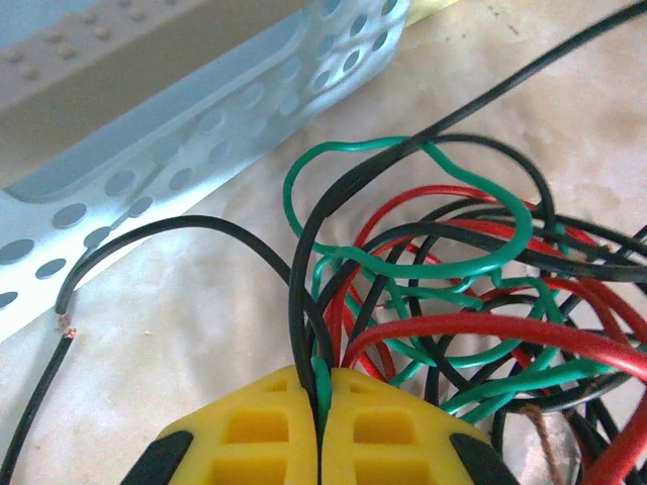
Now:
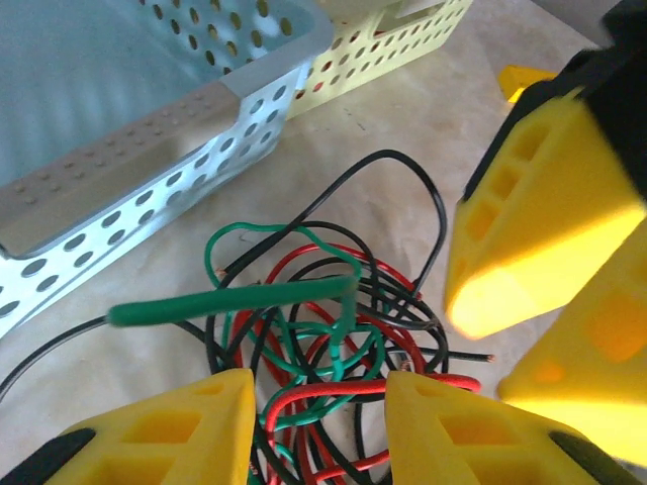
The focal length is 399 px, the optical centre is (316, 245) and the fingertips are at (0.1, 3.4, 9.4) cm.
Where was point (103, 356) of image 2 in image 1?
[171, 330]
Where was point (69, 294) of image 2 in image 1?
[133, 251]
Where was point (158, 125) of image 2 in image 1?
out of view
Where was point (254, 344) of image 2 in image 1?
[356, 315]
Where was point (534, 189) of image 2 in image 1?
out of view
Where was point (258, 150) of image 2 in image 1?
[369, 62]
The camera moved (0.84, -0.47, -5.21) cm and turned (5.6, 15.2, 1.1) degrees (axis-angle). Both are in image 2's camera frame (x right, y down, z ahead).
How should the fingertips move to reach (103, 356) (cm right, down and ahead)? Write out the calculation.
Match in image 1: (171, 330)
Lens distortion: small
Corrected for the turn = (171, 330) rotated by (-5.6, -15.2, -1.1) degrees = (30, 393)
Disparity in x = 30 − 103 = -73 px
Pixels from centre = 30 − 316 = -286 px
Depth = (focal length × move right − pixels from centre × move ahead) / disparity = (399 × 0.84 − (-286) × (-5.21)) / (-73) = (335.16 − 1490.06) / (-73) = -1154.9 / (-73) = 15.8 cm
Right of the camera = (x − centre x) × depth / focal length = (103 − 316) × 15.8 / 399 = -8.4 cm
Down from the camera = (y − centre y) × depth / focal length = (356 − 245) × 15.8 / 399 = 4.4 cm
From the fingertips = (right, down, depth) − fingertips = (-8.4, 4.4, 15.8) − (0.1, 3.4, 9.4) = (-8.5, 1.0, 6.4) cm
Would closing now pinch that exact spot? no
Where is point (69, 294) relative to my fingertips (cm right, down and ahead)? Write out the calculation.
Match in image 1: (133, 251)
Lens distortion: small
Corrected for the turn = (133, 251) rotated by (-5.6, -15.2, -1.1) degrees = (-18, 301)
Disparity in x = -18 − 69 = -87 px
Pixels from centre = -18 − 316 = -334 px
Depth = (focal length × move right − pixels from centre × move ahead) / disparity = (399 × 0.84 − (-334) × (-5.21)) / (-87) = (335.16 − 1740.14) / (-87) = -1404.98 / (-87) = 16.1 cm
Right of the camera = (x − centre x) × depth / focal length = (69 − 316) × 16.1 / 399 = -10.0 cm
Down from the camera = (y − centre y) × depth / focal length = (294 − 245) × 16.1 / 399 = 2.0 cm
From the fingertips = (right, down, depth) − fingertips = (-10.0, 2.0, 16.1) − (0.1, 3.4, 9.4) = (-10.1, -1.4, 6.7) cm
Would closing now pinch that exact spot? no
